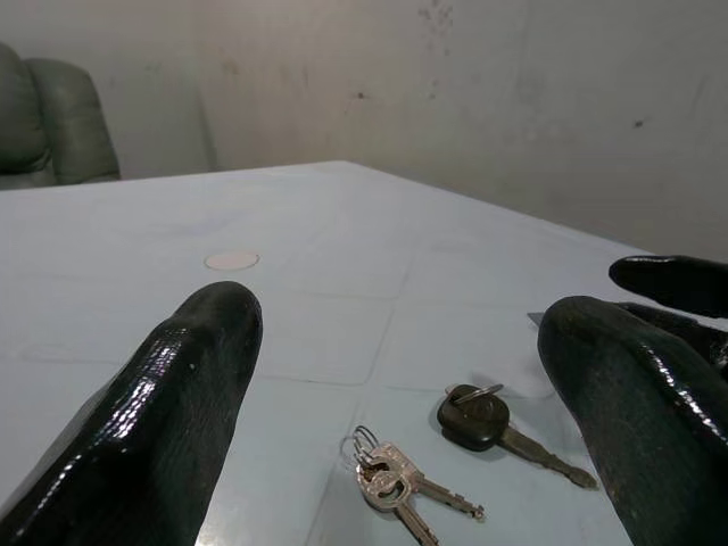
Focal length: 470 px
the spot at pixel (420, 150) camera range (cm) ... 91
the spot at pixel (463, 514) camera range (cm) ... 20
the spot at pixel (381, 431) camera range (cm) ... 24
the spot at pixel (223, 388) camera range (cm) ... 8
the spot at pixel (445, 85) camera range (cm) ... 84
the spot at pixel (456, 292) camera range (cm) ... 40
